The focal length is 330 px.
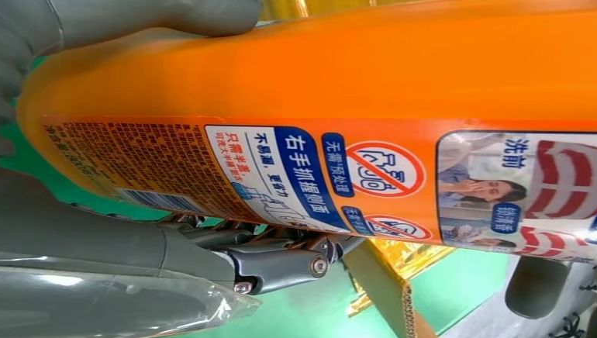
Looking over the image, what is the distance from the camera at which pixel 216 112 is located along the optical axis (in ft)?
0.317

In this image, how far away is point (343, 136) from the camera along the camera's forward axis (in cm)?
8.7

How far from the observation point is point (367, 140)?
8.5 centimetres

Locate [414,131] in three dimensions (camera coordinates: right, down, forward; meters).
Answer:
(0.027, -0.009, 0.079)

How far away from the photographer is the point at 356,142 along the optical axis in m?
0.086

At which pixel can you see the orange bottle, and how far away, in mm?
[363, 129], 84 mm

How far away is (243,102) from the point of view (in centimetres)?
9.3

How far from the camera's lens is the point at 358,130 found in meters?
0.085

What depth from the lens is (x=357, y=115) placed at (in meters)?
0.083

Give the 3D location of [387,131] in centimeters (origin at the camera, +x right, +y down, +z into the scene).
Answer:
(2.2, -0.9, 8.2)

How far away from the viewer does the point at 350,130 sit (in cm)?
8.5
